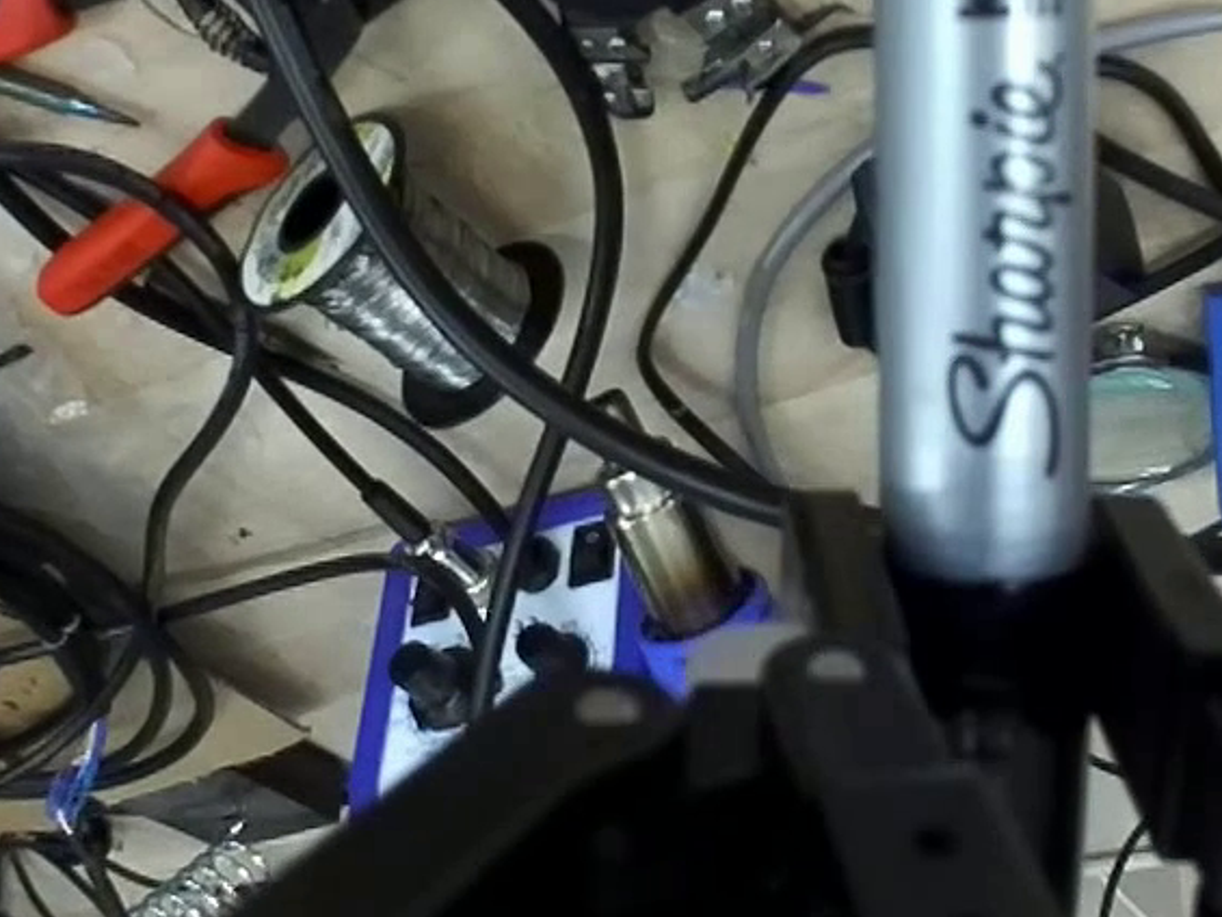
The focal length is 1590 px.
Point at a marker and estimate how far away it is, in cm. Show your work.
Pixel: (989, 154)
Opposite edges: (877, 125), (1093, 125)
Size in the image = 1093 - 877 = 216 px
Actual size ≈ 1.9 cm
Distance = focal length · actual size / size in the image = 1590 · 1.9 / 216 = 14.0 cm
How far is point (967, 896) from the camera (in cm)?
9.3
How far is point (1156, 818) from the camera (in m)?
0.153
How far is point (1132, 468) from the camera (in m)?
0.452
